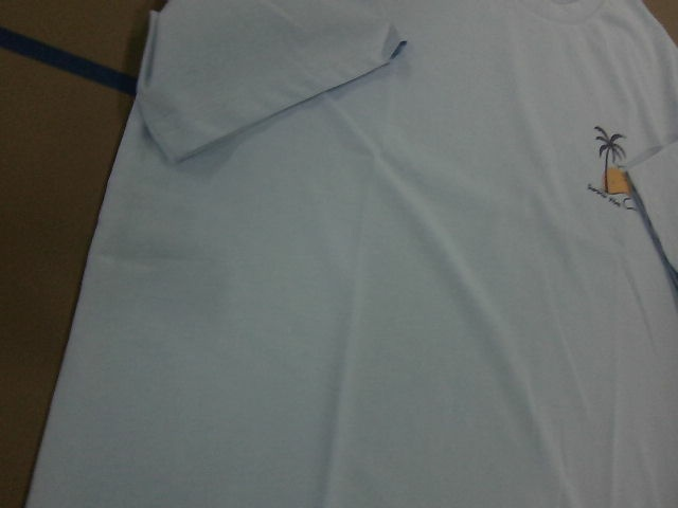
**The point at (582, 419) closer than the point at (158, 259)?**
No

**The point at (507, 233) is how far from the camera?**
33.4 cm

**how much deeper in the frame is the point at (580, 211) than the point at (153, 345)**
13.1 cm

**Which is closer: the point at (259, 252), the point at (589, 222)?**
The point at (259, 252)

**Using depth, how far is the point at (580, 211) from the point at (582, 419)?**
14.9 cm

